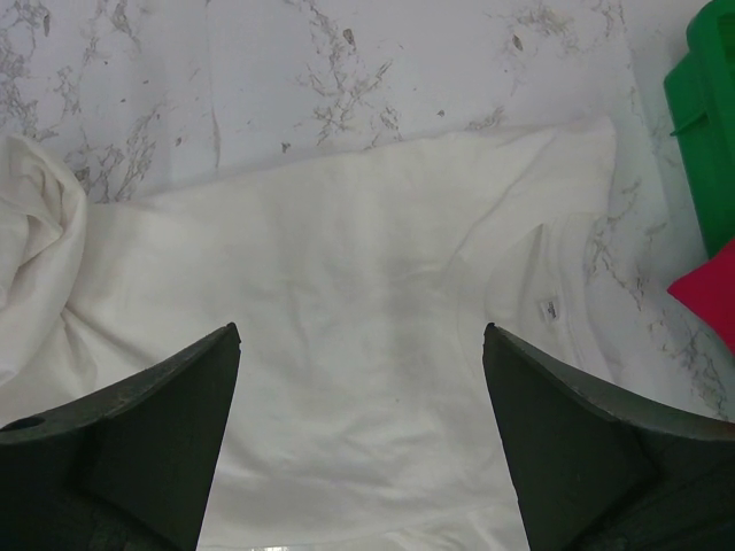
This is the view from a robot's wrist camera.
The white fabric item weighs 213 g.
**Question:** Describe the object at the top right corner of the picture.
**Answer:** A green plastic object, perhaps a bin

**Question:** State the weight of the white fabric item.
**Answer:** The white fabric item weighs 213 g.

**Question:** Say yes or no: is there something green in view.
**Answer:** Yes

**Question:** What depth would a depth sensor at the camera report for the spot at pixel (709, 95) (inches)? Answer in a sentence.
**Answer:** I'd estimate 10.4 in.

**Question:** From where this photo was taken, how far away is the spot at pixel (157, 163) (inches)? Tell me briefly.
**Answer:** Approximately 13.5 in.

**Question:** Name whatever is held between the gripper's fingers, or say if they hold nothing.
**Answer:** Nothing; the gripper is open

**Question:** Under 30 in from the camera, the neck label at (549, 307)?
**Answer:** Yes.

